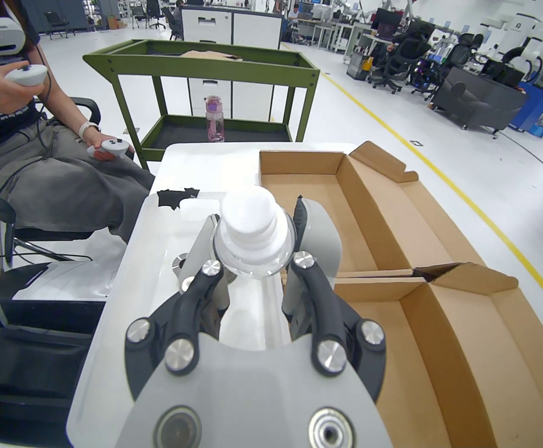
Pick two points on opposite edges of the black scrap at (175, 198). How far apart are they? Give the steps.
Real size ≈ 6.0 cm
Edges: (158, 200), (196, 197)
Size in the image = √((196 − 158)² + (200 − 197)²) = 38 px
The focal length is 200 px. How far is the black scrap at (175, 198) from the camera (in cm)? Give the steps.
Depth = focal length × real size / size in the image = 200 × 6.0 / 38 = 31.6 cm
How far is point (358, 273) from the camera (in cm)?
27.9
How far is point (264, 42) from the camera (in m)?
1.56
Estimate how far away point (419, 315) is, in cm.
28.0
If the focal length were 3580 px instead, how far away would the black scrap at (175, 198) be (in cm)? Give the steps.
Depth = focal length × real size / size in the image = 3580 × 6.0 / 38 = 565.3 cm
